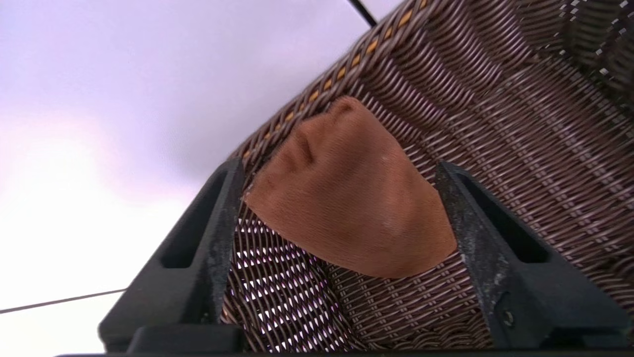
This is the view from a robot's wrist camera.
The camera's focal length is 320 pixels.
Am I right that the spot at x=109, y=42 is closer to the camera than the spot at x=500, y=54, or not? Yes or no?
yes
How far back from the lens is the towel located at x=347, y=208?
6.3 inches
Please report the distance between the lens and the spot at x=245, y=239.
9.8 inches
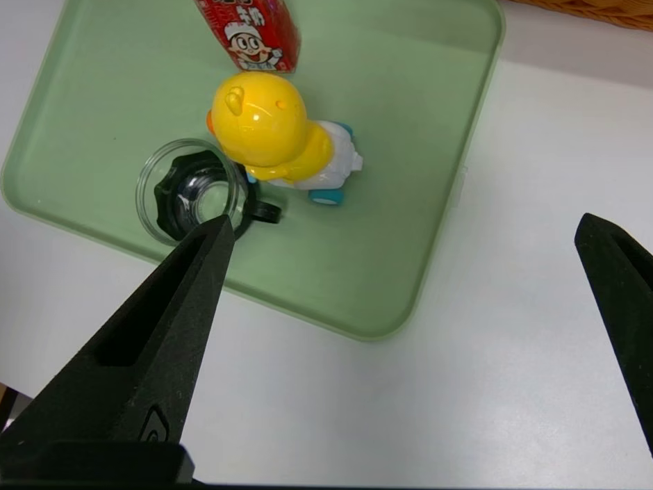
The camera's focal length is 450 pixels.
Am I right that the duck located at x=264, y=127 is closer to the camera than the spot at x=547, y=203, or not? Yes or no?
yes
How far back from the lens is the spot at x=386, y=78?
13.5 inches
Please report the distance between the lens and the spot at x=41, y=323.
15.8 inches
